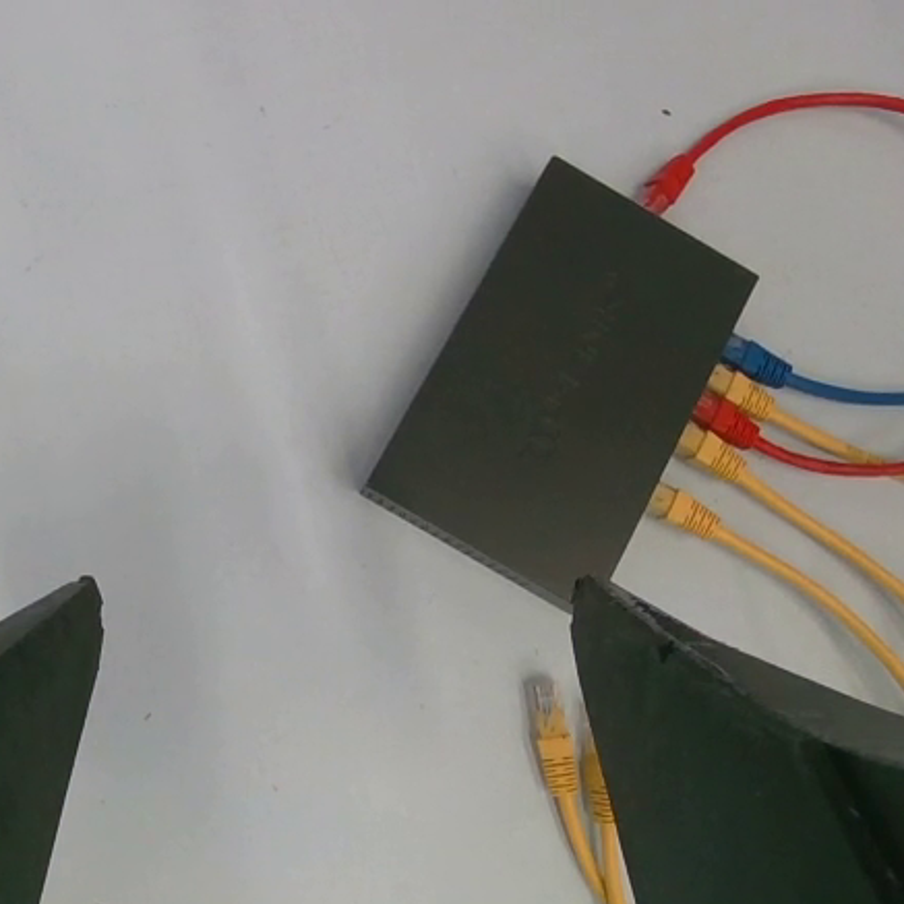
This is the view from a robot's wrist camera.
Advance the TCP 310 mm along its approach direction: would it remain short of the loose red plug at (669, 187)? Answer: No
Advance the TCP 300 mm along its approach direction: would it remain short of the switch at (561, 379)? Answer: No
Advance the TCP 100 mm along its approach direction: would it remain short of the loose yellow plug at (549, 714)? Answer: No
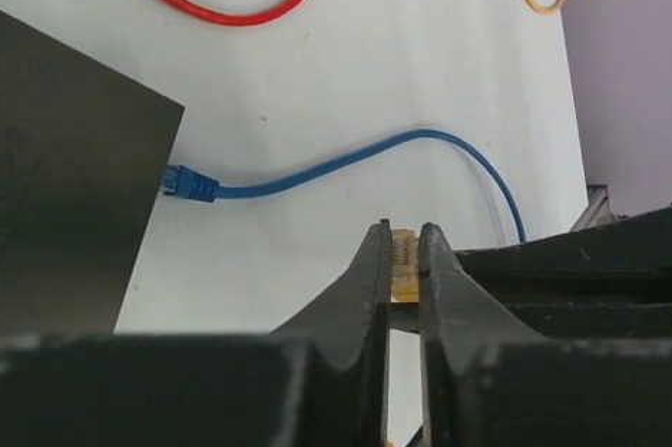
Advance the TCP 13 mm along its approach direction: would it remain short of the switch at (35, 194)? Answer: Yes
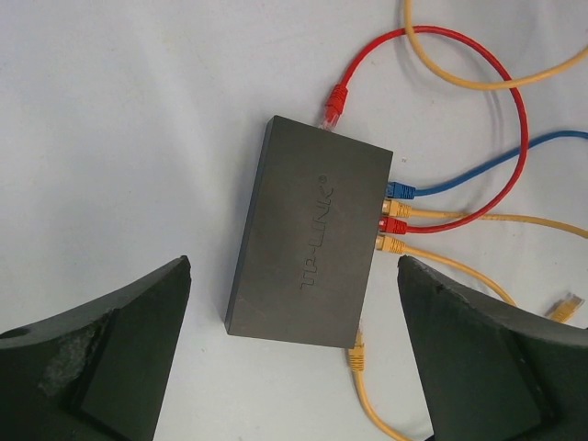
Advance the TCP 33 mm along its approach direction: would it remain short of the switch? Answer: Yes
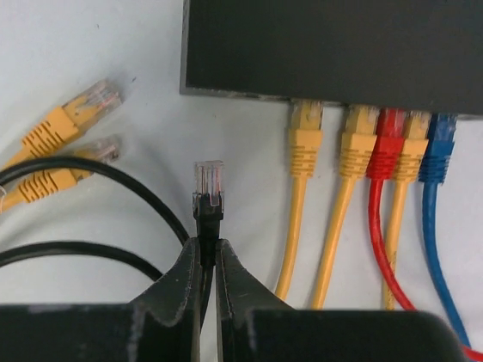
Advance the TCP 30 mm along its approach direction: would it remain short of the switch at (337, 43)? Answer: Yes
